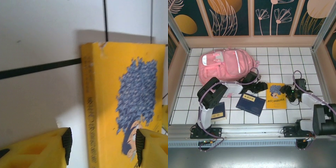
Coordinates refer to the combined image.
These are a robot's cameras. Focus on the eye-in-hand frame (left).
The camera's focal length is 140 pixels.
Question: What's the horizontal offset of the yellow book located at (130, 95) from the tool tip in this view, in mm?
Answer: right: 26 mm

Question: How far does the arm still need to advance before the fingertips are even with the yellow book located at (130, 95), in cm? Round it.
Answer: about 5 cm

